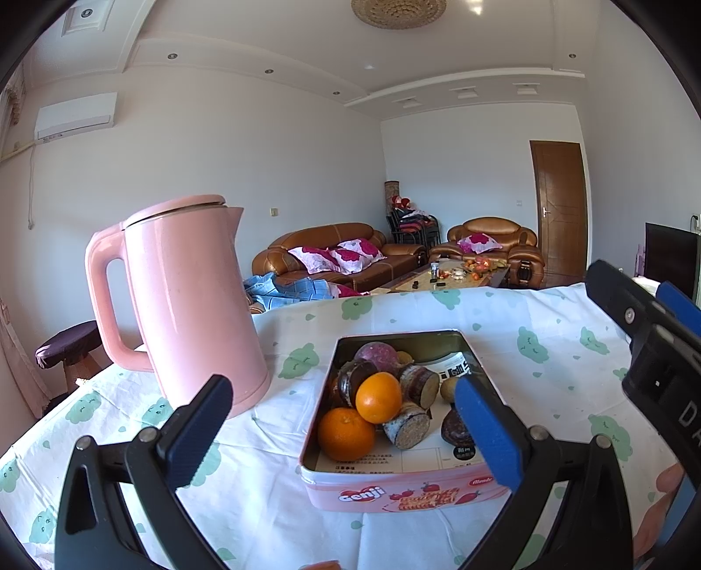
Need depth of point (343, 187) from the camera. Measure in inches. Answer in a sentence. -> Along the camera's viewing axis, point (343, 187) is 142.5 in out.
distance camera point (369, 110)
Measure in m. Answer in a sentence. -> Relative to the camera, point (369, 110) sits at a depth of 3.682 m.
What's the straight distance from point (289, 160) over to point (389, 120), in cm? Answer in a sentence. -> Point (389, 120) lies at a distance from point (289, 160) of about 249.8 cm.
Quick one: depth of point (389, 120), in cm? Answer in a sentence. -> The depth of point (389, 120) is 405.6 cm.
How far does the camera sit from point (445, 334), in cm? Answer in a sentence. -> The depth of point (445, 334) is 30.8 cm.
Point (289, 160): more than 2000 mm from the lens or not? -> yes
